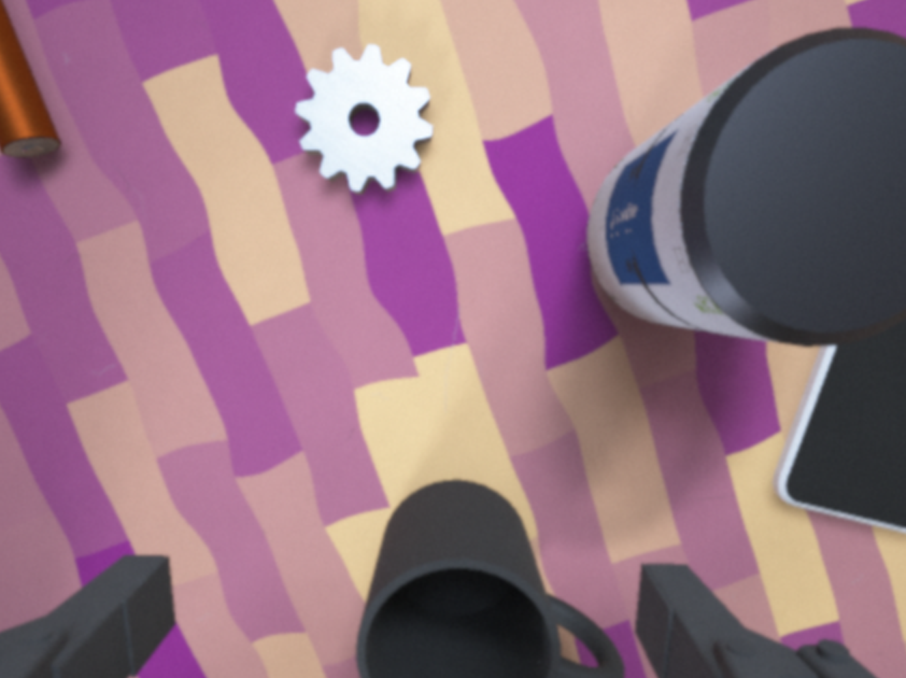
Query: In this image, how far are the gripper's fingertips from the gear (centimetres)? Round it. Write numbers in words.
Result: Nineteen centimetres
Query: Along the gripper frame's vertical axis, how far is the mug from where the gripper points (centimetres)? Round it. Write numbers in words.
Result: Nine centimetres down
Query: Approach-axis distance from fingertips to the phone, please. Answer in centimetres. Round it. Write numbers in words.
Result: Thirteen centimetres
